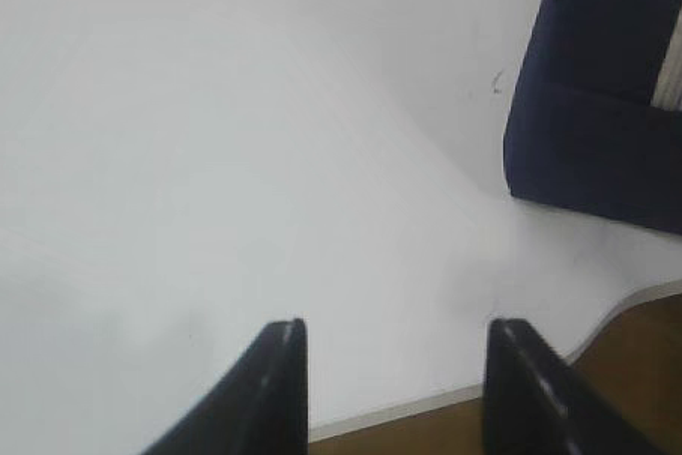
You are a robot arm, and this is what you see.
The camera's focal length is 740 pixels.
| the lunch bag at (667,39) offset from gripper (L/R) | 10 cm right |
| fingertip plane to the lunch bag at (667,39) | 18 cm |
